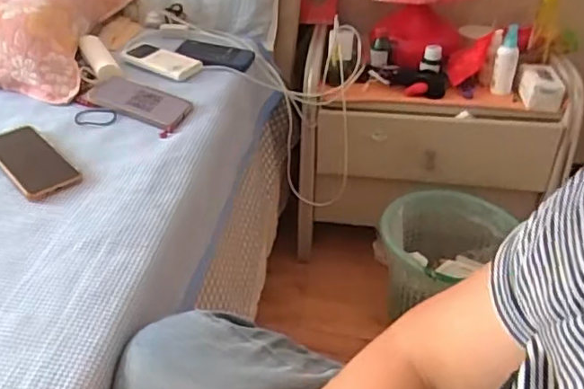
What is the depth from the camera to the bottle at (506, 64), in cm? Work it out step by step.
Edge pixels: (513, 23), (500, 95)
Real span across the line of sight ≈ 13.9 cm
Span in pixels = √((513 − 500)² + (95 − 23)²) = 73 px
Focal length ≈ 560 px
Depth = focal length × real span ÷ span in pixels = 560 × 13.9 ÷ 73 = 106.6 cm
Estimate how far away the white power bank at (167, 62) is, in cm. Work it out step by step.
Edge pixels: (125, 50), (196, 73)
Real span across the line of sight ≈ 13.7 cm
Span in pixels = √((196 − 125)² + (73 − 50)²) = 75 px
Depth = focal length × real span ÷ span in pixels = 560 × 13.7 ÷ 75 = 102.3 cm
